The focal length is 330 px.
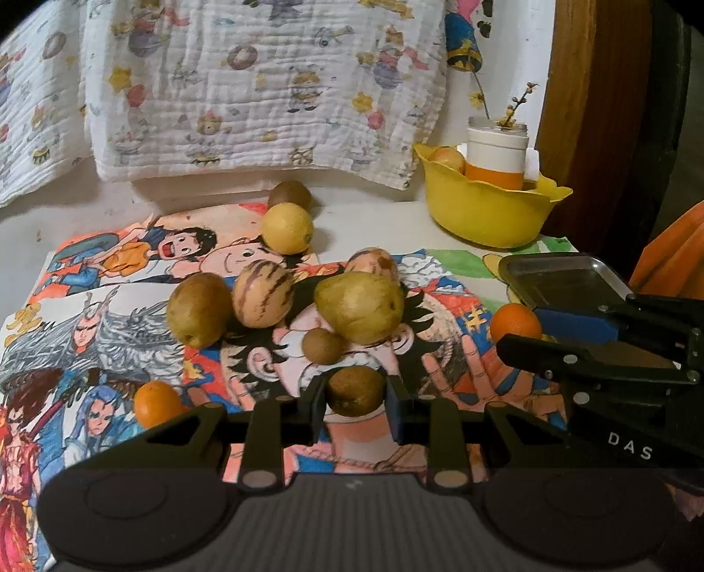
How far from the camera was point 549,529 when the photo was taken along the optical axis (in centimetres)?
3.9

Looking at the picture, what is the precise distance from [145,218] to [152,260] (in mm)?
105

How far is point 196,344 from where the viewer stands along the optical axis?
0.717 feet

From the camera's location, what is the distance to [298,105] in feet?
1.122

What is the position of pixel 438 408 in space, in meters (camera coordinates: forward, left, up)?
(0.096, -0.026, -0.032)

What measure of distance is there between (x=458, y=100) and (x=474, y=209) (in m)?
0.211

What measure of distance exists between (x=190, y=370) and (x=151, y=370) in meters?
0.034

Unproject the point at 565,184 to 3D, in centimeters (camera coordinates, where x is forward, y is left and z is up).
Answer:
(39.6, -32.1, 18.4)

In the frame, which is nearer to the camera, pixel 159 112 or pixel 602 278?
pixel 159 112

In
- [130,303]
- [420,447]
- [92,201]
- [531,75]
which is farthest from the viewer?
[531,75]

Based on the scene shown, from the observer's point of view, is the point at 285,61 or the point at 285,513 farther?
the point at 285,61

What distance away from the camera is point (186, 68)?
26.0 centimetres

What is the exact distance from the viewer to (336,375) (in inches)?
5.92

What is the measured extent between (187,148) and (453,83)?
38.3cm

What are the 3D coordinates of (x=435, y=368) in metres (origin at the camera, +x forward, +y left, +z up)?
(0.241, -0.062, -0.048)

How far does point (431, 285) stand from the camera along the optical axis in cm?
32.1

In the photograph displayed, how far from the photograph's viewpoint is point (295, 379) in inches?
8.80

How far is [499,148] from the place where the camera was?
325 mm

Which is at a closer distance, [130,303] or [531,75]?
[130,303]

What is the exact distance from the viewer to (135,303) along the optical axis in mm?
262

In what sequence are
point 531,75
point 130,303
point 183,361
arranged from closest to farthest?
point 183,361, point 130,303, point 531,75

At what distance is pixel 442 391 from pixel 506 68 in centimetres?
51.7

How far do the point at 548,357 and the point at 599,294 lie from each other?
303 mm
